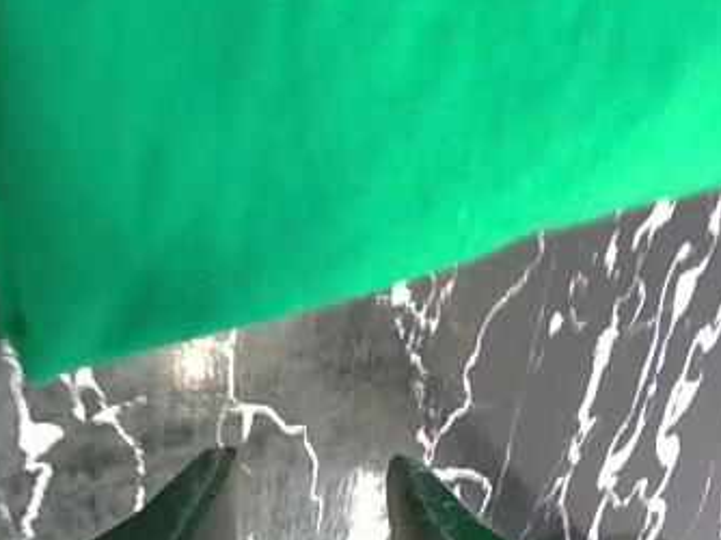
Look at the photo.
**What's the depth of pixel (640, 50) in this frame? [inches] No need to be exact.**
about 7 inches

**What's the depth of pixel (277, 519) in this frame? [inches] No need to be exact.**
about 9 inches

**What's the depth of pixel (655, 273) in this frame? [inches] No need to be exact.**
about 12 inches

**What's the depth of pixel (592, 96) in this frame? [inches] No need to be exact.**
about 7 inches

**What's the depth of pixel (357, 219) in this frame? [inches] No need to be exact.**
about 6 inches

